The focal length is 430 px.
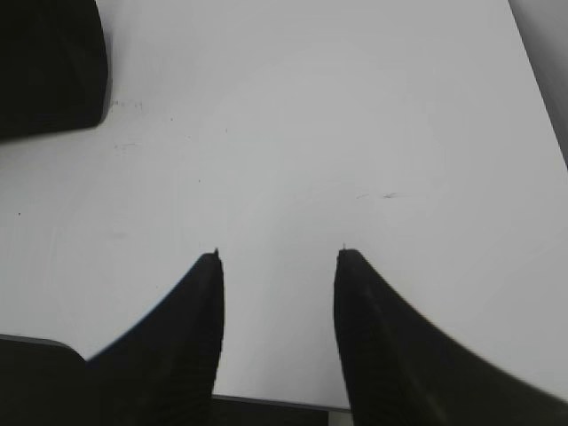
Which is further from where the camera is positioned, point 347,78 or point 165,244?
point 347,78

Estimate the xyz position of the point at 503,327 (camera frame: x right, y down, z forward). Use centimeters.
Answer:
(16.5, 9.8, 33.2)

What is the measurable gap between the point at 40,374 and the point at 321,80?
0.363 metres

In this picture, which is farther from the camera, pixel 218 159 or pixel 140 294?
pixel 218 159

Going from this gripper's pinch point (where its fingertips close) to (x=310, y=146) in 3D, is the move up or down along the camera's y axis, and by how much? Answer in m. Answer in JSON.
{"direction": "up", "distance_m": 0.074}

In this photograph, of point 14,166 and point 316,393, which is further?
point 14,166

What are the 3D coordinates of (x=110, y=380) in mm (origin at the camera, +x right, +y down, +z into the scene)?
(-26, 27, 65)

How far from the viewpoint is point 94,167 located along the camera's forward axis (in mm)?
397

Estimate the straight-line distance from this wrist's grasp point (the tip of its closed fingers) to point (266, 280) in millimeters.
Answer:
227

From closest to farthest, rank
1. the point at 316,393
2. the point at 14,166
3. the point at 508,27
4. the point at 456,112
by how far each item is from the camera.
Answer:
the point at 316,393 < the point at 14,166 < the point at 456,112 < the point at 508,27

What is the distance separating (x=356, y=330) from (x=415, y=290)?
266 millimetres

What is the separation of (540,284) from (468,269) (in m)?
0.057

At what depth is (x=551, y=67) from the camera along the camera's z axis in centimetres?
50.9

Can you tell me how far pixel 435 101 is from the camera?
456 mm

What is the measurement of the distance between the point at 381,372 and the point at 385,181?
333mm

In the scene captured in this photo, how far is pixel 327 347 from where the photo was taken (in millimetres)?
319

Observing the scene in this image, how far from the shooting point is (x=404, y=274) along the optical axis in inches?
13.84

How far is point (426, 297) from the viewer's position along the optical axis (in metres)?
0.342

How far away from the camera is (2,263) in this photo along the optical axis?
1.131 feet

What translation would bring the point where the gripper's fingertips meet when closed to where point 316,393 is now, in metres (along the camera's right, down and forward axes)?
(0.022, 0.110, 0.181)

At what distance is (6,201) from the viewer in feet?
1.229

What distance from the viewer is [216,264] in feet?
0.353

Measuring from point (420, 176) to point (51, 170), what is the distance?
0.334 meters

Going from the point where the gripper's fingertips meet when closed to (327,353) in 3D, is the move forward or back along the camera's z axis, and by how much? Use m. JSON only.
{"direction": "forward", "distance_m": 0.196}

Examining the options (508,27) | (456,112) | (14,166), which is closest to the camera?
(14,166)

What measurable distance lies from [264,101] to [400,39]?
0.186m

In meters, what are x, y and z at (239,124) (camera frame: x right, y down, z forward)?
(-0.046, -0.071, 0.430)
